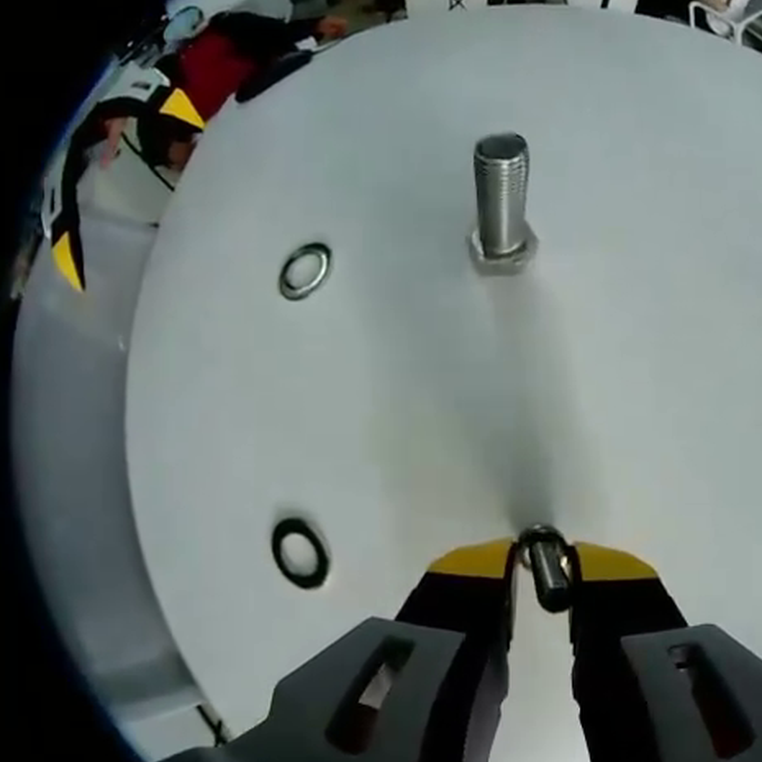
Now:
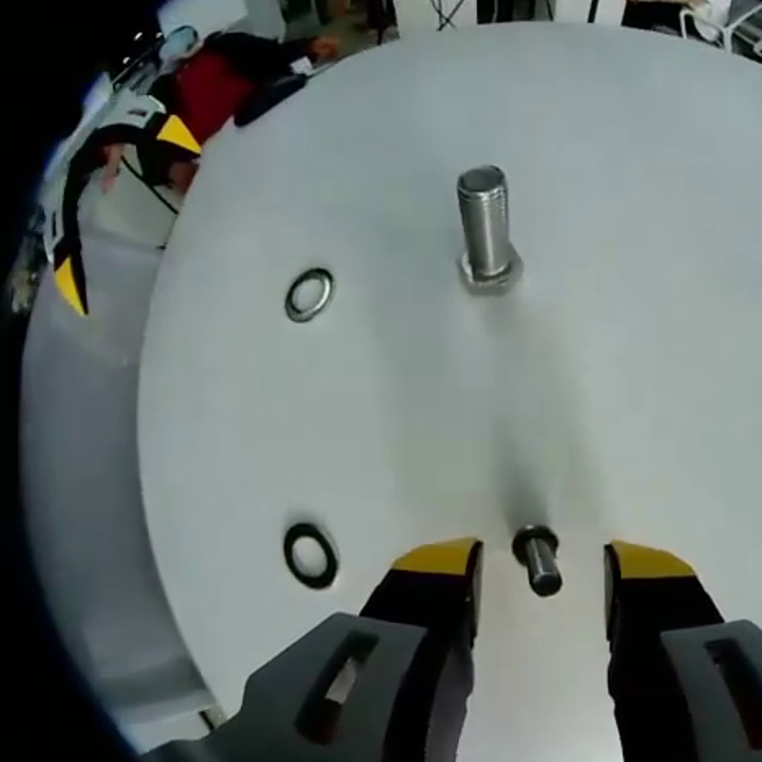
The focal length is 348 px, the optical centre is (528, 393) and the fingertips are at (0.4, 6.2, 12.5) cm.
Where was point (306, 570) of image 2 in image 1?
[296, 568]
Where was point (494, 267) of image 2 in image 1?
[507, 245]
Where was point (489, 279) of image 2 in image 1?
[501, 257]
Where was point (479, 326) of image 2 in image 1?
[487, 309]
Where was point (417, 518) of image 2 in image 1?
[409, 517]
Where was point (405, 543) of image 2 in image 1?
[413, 543]
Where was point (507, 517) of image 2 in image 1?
[510, 516]
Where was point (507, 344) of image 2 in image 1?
[516, 328]
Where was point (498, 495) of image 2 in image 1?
[502, 493]
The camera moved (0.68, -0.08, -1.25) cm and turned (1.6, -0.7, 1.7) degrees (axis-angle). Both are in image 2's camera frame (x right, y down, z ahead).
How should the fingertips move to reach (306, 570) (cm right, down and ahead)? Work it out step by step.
Same point in image 1: (296, 568)
Lens distortion: significant, but it mostly cancels in the depth
With the camera's turn undone = (296, 568) rotated by (-1.6, 0.7, -1.7) degrees = (304, 586)
Shift in y = 586 - 570 = 16 px
Pixels from centre = 586 - 393 = 193 px
Depth = (focal length × move down - pixels from centre × move ahead) / shift = (348 × (-0.08) - 193 × (-1.25)) / 16 = (-27.84 - (-241.25)) / 16 = 213.41 / 16 = 13.3 cm
Right of the camera ≈ -11.2 cm
Down from the camera ≈ 8.9 cm
Offset = (right, down, depth) - fingertips = (-11.2, 8.9, 13.3) - (0.4, 6.2, 12.5) = (-11.6, 2.7, 0.8) cm
Between the fingers? no
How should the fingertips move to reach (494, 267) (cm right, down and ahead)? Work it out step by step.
Same point in image 1: (507, 245)
Lens distortion: too large to triangulate
Depth by eye ≈ 15.4 cm
Right of the camera ≈ -1.6 cm
Down from the camera ≈ -5.9 cm
Offset = (right, down, depth) - fingertips = (-1.6, -5.9, 15.4) - (0.4, 6.2, 12.5) = (-2.0, -12.1, 2.9) cm
Between the fingers? no
